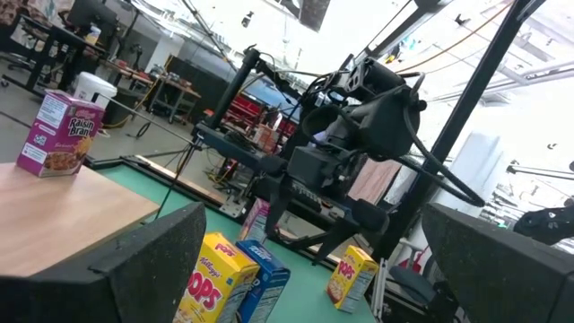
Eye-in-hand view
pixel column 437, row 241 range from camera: 10 cm
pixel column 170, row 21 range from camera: 423 cm
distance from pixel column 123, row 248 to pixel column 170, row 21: 497 cm
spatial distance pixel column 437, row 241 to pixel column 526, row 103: 450 cm
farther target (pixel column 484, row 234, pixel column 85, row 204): pixel column 85, row 204
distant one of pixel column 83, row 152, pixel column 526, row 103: pixel column 526, row 103
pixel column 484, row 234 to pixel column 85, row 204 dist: 49 cm
